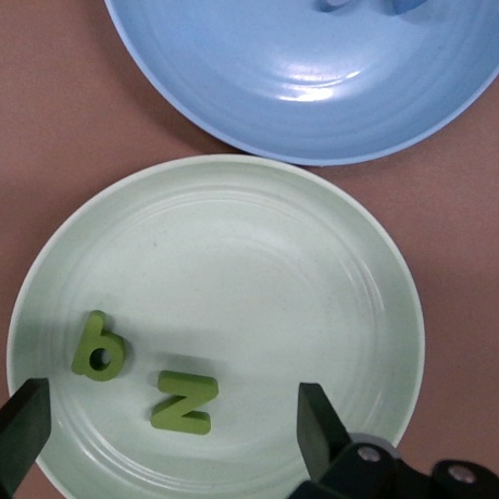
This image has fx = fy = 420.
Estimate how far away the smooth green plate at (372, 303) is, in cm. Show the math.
Actual span ≈ 19.1 cm
Edge pixels: (10, 327), (423, 327)
Apparent span = 423 − 10 = 413 px
Distance from the camera = focal length × actual span / apparent span = 420 × 19.1 / 413 = 19.4 cm
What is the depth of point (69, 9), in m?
0.194
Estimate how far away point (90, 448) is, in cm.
21.6
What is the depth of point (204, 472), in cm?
22.8
